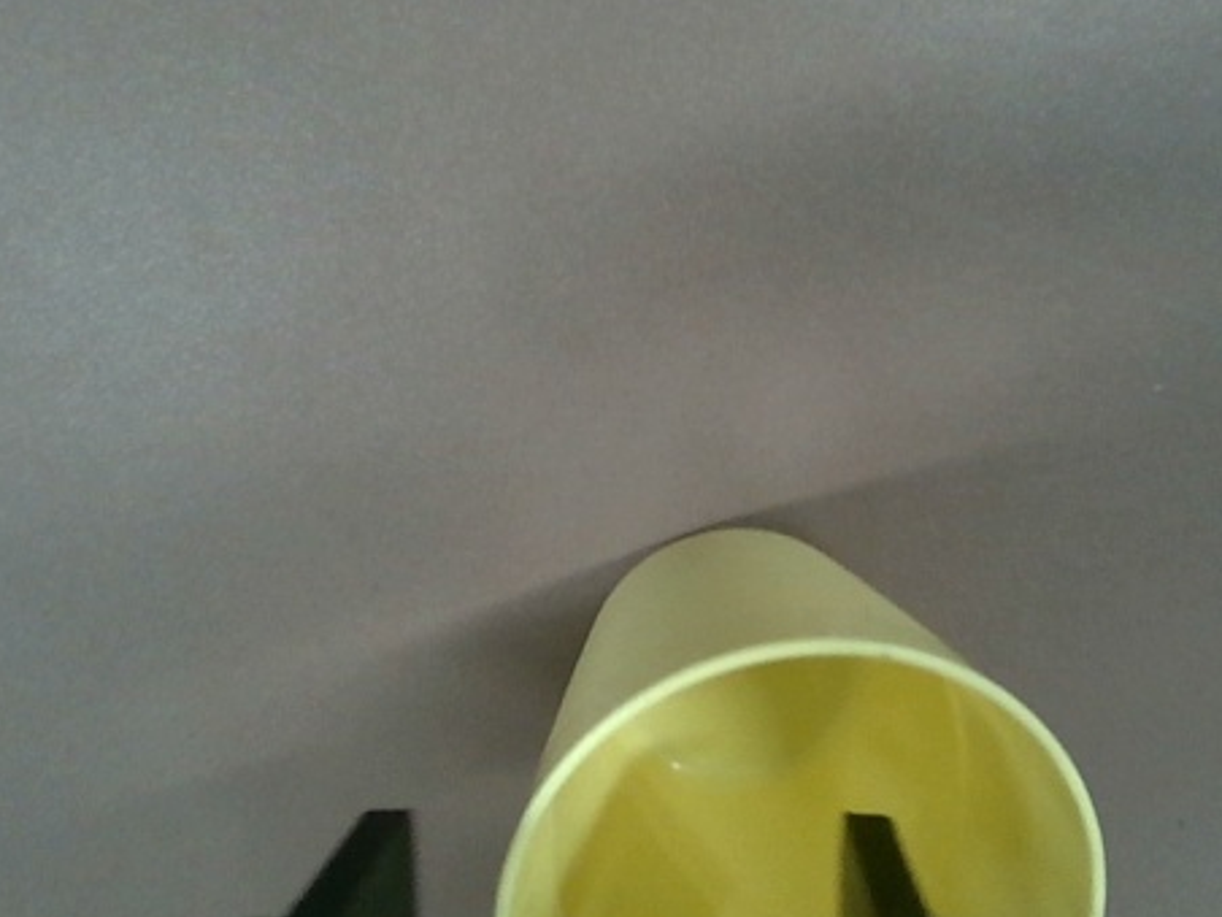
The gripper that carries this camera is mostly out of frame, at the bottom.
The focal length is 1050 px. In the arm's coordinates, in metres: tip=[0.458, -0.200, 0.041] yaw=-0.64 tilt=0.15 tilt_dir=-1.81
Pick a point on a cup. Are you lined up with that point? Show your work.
Cup: pixel (750, 701)
Spot straight below the gripper: (624, 900)
Gap right in the image ≈ 0.025 m
Gap up in the image ≈ 0.013 m
Image right, in the arm's axes = (cos(yaw), sin(yaw)) = (cos(-0.64), sin(-0.64)) = (0.802, -0.597)
Image up, in the arm's axes = (-sin(yaw), cos(yaw)) = (0.597, 0.802)
Move = gap right × image right + gap up × image up = 0.025 × (0.802, -0.597) + 0.013 × (0.597, 0.802) = (0.028, -0.004) m
Goal = tip + move = (0.458, -0.200) + (0.028, -0.004) = (0.486, -0.204) m
Length of the move = √(0.028² + (-0.004)²) = 0.028 m
Lined up (within 0.02 m)? 0.028 ≥ 0.02, so no
